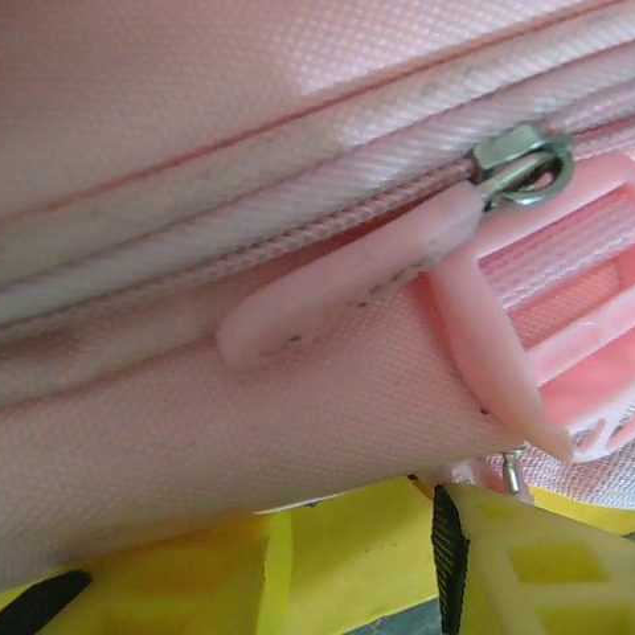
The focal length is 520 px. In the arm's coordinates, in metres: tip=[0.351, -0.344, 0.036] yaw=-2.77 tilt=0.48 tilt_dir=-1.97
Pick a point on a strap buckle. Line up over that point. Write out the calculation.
Strap buckle: at (577, 318)
Where the gripper would land: (348, 488)
Error right in the picture ~ 0.021 m
Error up in the picture ~ 0.036 m
Picture right, in the arm's axes = (cos(yaw), sin(yaw)) = (cos(-2.77), sin(-2.77)) = (-0.932, -0.363)
Picture up, in the arm's axes = (-sin(yaw), cos(yaw)) = (0.363, -0.932)
Move = error right * picture right + error up * picture up = 0.021 * (-0.932, -0.363) + 0.036 * (0.363, -0.932) = (-0.007, -0.041) m
Target = tip + move = (0.351, -0.344) + (-0.007, -0.041) = (0.344, -0.385) m
Length of the move = sqrt((-0.007)**2 + (-0.041)**2) = 0.042 m
Already lined up (within 0.02 m)? 0.042 >= 0.02, so no
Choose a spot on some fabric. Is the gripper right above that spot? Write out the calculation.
Fabric: at (207, 119)
Where the gripper would land: (348, 488)
Error right in the picture ~ -0.026 m
Error up in the picture ~ 0.060 m
Picture right, in the arm's axes = (cos(yaw), sin(yaw)) = (cos(-2.77), sin(-2.77)) = (-0.932, -0.363)
Picture up, in the arm's axes = (-sin(yaw), cos(yaw)) = (0.363, -0.932)
Move = error right * picture right + error up * picture up = -0.026 * (-0.932, -0.363) + 0.060 * (0.363, -0.932) = (0.046, -0.046) m
Target = tip + move = (0.351, -0.344) + (0.046, -0.046) = (0.397, -0.390) m
Length of the move = sqrt(0.046**2 + (-0.046)**2) = 0.065 m
Lined up (within 0.02 m)? 0.065 >= 0.02, so no
